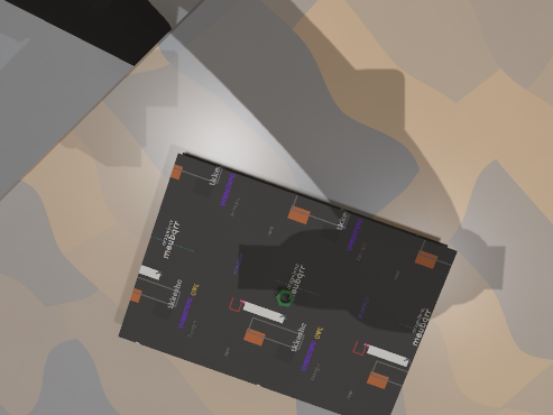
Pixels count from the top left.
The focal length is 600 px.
Which of the book at pixel (269, 249) and the point at (18, 175) is at the front, depth-wise? Tell me briefly. Answer: Looks like the book at pixel (269, 249).
How far off is the book at pixel (269, 249) from the nut at pixel (287, 302) (centimeters)? Tell me briefly. Answer: It comes to 3.3 centimeters.
What's the depth to the nut at pixel (287, 302) (centimeters)? Tell me briefly. Answer: Close to 35.8 centimeters.
How far does the point at (39, 204) lie from the point of view of this shot (centimeters)? Tell me briefly. Answer: 37.5 centimeters from the camera.
The point at (477, 127) — depth (centimeters)? Tell me briefly. Answer: 37.0 centimeters or so.
i need the depth for the point at (193, 273)
In centimeters, please. Tell me briefly. Answer: Roughly 35.9 centimeters.
